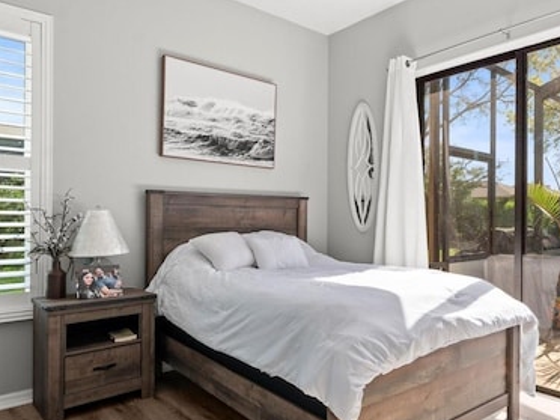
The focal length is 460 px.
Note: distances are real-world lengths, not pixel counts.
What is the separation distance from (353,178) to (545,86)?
1.75 meters

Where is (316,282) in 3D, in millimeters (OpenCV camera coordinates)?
(213, 401, 2520)

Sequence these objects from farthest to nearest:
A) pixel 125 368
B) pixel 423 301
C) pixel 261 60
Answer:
pixel 261 60, pixel 125 368, pixel 423 301

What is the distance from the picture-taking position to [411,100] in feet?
11.8

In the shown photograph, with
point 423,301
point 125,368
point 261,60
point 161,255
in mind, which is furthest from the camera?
point 261,60

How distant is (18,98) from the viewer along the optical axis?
3001 millimetres

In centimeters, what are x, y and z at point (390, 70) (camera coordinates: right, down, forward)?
(90, -111, 368)

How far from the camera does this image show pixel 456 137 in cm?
349

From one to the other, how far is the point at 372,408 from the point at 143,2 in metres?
3.14

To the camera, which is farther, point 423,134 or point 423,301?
point 423,134

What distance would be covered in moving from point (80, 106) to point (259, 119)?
4.53 ft

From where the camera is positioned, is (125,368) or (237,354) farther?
(125,368)

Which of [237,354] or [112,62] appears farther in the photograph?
[112,62]

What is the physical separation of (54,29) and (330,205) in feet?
8.37

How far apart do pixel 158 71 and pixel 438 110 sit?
2155 mm

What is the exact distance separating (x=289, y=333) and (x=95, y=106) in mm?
2173

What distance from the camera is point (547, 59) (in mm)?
2917

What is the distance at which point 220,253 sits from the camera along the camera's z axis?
3.12 metres

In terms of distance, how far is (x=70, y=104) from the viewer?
318 centimetres

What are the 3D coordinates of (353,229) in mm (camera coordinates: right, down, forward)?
(686, 185, 4190)

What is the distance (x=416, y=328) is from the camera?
182 centimetres

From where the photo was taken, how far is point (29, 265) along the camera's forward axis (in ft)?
9.81

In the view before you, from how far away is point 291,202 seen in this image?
4.13 m
